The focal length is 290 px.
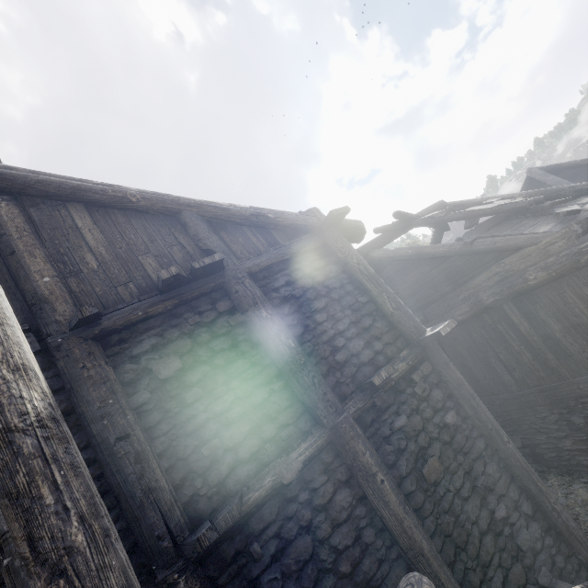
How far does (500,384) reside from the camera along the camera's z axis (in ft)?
25.5

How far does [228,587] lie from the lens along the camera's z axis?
10.4 ft

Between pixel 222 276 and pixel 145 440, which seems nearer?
pixel 145 440

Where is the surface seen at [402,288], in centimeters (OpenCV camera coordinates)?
(352, -16, 951)

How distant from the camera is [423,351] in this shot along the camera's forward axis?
5438 millimetres

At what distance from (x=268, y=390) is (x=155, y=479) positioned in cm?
169

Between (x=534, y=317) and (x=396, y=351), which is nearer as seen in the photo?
(x=396, y=351)

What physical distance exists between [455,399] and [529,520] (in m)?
2.09

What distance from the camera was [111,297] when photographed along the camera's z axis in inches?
166

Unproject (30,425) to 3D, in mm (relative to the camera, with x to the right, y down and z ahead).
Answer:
(-1420, 711, 1586)

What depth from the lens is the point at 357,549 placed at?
3.72m

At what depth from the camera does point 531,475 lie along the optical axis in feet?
16.5

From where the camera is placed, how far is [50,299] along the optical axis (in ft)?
12.5

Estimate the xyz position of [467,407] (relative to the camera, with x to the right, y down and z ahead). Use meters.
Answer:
(3.10, 2.03, 5.26)

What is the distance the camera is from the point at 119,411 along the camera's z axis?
353cm

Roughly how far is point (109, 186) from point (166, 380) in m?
3.35

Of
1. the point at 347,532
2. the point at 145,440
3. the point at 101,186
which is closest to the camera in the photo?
the point at 145,440

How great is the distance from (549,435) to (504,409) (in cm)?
98

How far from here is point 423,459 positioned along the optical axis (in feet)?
14.8

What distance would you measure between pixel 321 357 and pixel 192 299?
2240 mm

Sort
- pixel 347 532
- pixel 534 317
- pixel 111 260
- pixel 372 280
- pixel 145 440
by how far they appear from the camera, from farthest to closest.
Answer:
pixel 534 317
pixel 372 280
pixel 111 260
pixel 347 532
pixel 145 440

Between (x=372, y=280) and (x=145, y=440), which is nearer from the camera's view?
(x=145, y=440)

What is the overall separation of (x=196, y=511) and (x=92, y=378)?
1985 millimetres
